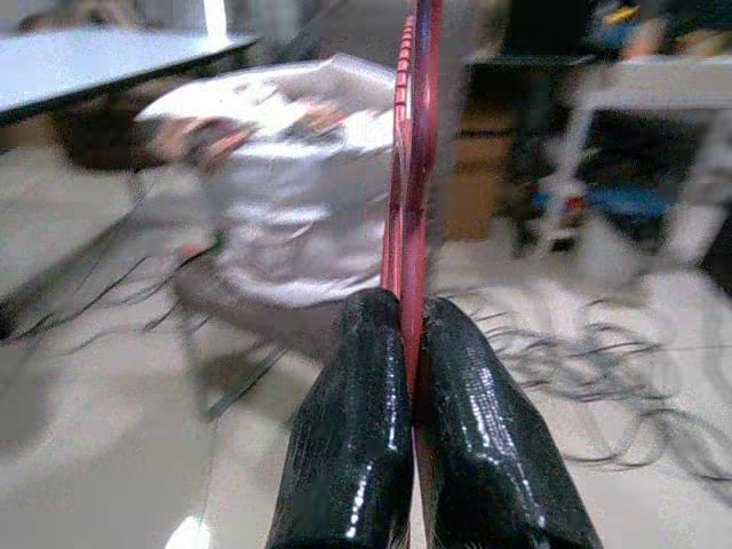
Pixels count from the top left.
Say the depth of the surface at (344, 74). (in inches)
~32.3 in
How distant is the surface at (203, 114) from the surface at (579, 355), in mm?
~1053 mm
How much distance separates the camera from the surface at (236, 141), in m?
~0.621 m
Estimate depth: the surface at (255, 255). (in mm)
~718 mm
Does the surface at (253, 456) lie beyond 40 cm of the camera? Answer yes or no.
Yes
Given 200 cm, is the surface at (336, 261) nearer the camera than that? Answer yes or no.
Yes
